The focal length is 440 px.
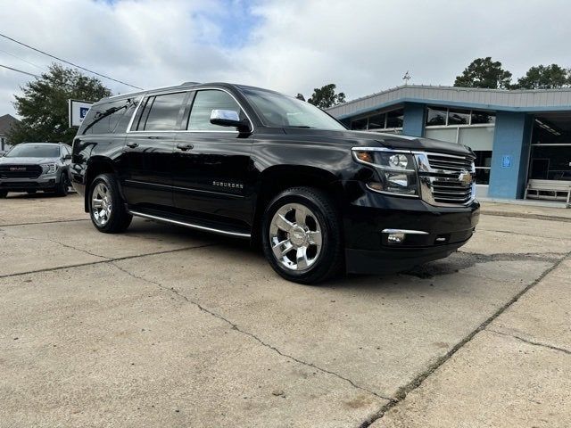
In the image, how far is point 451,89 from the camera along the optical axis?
1734 centimetres

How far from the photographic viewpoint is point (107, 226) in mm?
6098

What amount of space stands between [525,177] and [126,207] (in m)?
16.3

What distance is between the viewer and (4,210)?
916cm

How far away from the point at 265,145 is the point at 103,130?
10.7 feet

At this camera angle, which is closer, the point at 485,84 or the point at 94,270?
the point at 94,270

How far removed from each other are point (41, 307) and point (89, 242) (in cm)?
238

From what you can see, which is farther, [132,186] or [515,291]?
[132,186]

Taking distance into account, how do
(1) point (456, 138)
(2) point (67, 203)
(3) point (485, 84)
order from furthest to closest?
(3) point (485, 84)
(1) point (456, 138)
(2) point (67, 203)

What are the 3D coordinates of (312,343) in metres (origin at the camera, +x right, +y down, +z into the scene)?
(0.17, 0.82, 2.83)

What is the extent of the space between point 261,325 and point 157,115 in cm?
345

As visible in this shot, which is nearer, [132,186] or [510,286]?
[510,286]

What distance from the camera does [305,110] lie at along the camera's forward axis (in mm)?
5172

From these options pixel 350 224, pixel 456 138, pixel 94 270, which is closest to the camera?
pixel 350 224

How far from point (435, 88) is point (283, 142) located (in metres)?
15.4

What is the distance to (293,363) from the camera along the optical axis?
8.42ft

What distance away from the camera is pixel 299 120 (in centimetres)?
470

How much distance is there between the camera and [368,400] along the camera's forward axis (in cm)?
220

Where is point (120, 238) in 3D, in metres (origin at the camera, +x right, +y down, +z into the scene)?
(-2.18, 0.32, 5.89)

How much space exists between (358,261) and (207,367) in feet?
5.30

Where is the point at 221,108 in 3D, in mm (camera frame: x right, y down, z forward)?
(-682, -1131, 4758)

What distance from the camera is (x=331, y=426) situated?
1994 millimetres

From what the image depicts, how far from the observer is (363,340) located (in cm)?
290
